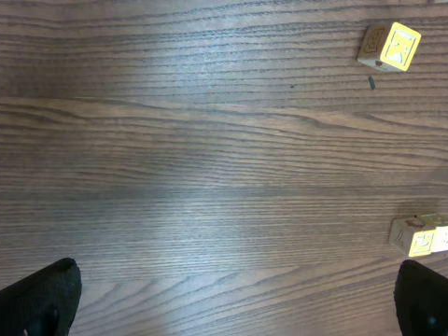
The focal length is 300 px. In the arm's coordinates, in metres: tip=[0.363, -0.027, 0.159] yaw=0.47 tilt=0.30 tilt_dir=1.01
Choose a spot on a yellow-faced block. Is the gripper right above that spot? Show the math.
Yellow-faced block: at (391, 41)
Where the gripper would land: (180, 150)
Offset right in the picture ≈ 0.163 m
Offset up in the picture ≈ 0.087 m
Picture right, in the arm's axes = (cos(yaw), sin(yaw)) = (cos(0.47), sin(0.47)) = (0.892, 0.453)
Picture up, in the arm's axes = (-sin(yaw), cos(yaw)) = (-0.453, 0.892)
Move = offset right * picture right + offset up * picture up = 0.163 * (0.892, 0.453) + 0.087 * (-0.453, 0.892) = (0.106, 0.151) m
New position = tip + move = (0.363, -0.027) + (0.106, 0.151) = (0.469, 0.124) m
Distance to move = sqrt(0.106^2 + 0.151^2) = 0.184 m
Lined up (within 0.02 m)? 0.184 >= 0.02, so no
